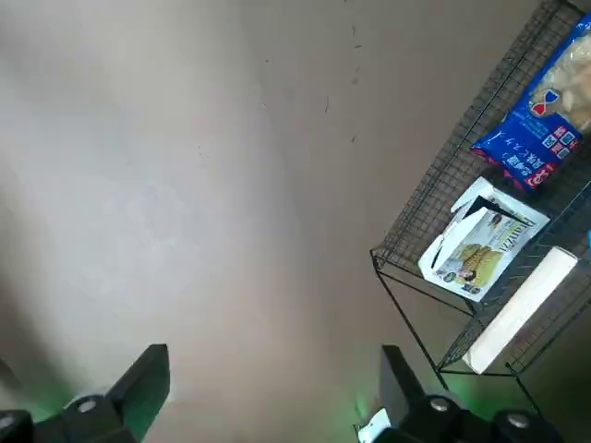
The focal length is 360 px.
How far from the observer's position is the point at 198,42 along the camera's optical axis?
18.44 inches

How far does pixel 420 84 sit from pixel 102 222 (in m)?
0.52

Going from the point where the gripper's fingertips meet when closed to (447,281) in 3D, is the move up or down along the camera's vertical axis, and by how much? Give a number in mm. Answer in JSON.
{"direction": "down", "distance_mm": 31}

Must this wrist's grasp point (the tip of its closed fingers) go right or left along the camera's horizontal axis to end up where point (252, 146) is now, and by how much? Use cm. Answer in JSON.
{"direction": "left", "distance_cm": 5.5}

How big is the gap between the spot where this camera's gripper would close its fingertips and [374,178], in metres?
0.40

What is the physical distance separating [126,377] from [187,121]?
453 mm

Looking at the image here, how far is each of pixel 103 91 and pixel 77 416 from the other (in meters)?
0.52

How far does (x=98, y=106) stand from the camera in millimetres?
509

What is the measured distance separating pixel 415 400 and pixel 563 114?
0.46 metres

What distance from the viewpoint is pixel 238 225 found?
1.849ft

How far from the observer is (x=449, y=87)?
467mm

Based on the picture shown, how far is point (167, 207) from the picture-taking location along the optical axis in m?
0.56

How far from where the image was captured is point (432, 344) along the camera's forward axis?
61.7 centimetres

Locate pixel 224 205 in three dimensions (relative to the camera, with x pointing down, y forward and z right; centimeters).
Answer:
(-2.7, 55.3, -11.1)

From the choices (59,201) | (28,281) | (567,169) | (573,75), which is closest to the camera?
(573,75)

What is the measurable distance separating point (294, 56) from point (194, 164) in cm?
20.9

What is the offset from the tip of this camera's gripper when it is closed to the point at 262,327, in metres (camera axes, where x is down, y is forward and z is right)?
(0.130, 0.477, -0.052)

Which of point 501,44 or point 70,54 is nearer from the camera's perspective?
point 501,44

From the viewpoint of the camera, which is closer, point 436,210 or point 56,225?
point 436,210

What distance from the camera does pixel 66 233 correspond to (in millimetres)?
592

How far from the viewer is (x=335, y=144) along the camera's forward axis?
1.661 ft

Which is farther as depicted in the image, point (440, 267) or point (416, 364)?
point (416, 364)

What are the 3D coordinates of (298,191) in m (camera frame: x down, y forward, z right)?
(-0.047, 0.536, 0.003)

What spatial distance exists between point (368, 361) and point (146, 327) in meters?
0.41

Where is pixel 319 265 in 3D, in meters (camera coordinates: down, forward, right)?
(0.068, 0.579, 0.036)

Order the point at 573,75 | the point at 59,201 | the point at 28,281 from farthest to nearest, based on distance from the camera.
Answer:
1. the point at 28,281
2. the point at 59,201
3. the point at 573,75

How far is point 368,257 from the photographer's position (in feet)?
1.86
